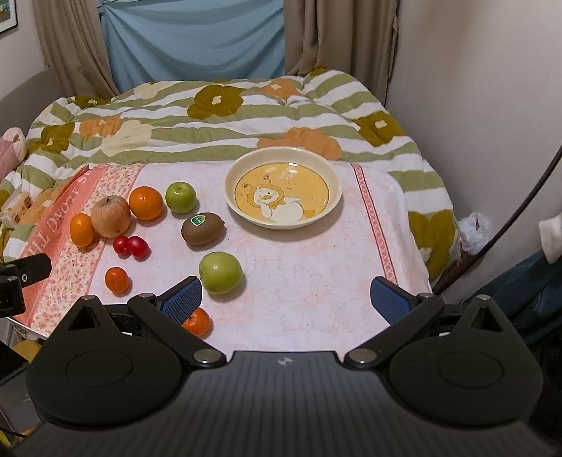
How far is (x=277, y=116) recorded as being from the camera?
3.055 feet

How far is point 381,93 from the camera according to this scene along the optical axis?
1366 mm

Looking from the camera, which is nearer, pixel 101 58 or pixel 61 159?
pixel 61 159

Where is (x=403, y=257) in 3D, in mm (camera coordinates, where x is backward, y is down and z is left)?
(-372, 46, -187)

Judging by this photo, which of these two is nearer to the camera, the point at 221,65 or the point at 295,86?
the point at 295,86

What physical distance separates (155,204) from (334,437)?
42.8 cm

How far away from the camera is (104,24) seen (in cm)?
98.0

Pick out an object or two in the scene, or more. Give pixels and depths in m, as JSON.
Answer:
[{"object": "plate", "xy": [334, 204], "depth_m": 0.401}, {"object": "kiwi", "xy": [203, 228], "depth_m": 0.367}, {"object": "table", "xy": [315, 275], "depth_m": 0.360}]

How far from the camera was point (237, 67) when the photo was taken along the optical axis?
139.6cm

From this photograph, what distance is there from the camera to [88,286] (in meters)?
0.329

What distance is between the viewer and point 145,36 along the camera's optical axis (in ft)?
3.727

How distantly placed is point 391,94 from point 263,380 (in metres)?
1.655

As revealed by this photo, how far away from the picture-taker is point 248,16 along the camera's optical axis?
3.790ft

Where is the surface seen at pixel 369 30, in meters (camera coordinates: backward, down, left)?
(-1.094, -1.082, -0.488)

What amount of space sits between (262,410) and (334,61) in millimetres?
1475

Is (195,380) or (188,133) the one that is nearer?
(195,380)

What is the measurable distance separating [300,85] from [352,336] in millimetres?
1273

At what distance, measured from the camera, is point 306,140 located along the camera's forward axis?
0.872 meters
